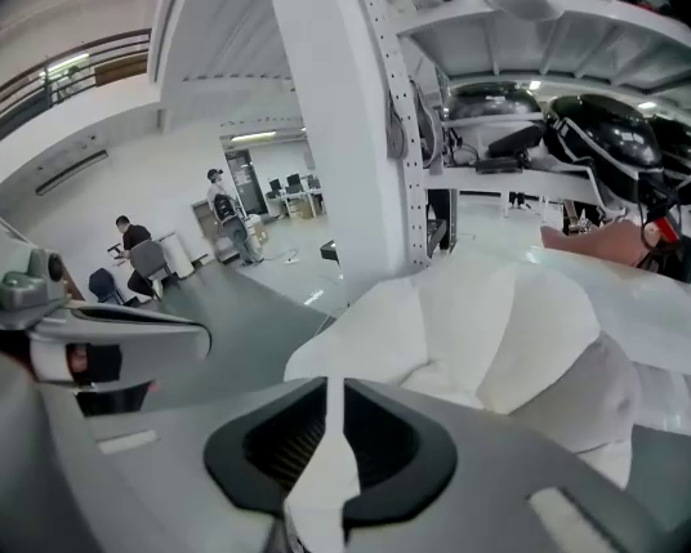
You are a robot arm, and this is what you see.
Question: Estimate depth: the seat @ (500, 313). Measure in centimeters. Number only.
Answer: 37

Question: Need the camera-distance difference: the surface at (270, 197) minus the surface at (279, 329). Measure in centimeters. Number only.
Answer: 348

Question: Figure out whether the surface at (411, 213) or the surface at (215, 291) is nearer the camera.
Answer: surface at (411, 213)

Question: Which one is less deep in the scene, the surface at (182, 218) or the surface at (266, 186)?
Answer: surface at (182, 218)

